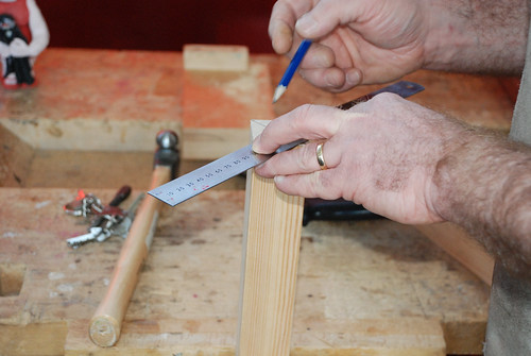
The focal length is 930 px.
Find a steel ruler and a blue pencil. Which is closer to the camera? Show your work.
Steel ruler: at (247, 157), depth ≈ 73.0 cm
Blue pencil: at (291, 69), depth ≈ 89.3 cm
Compare the depths: 73.0 < 89.3
Closer: steel ruler
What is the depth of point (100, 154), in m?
1.160
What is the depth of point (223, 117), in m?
1.117
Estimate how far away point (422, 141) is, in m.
0.692
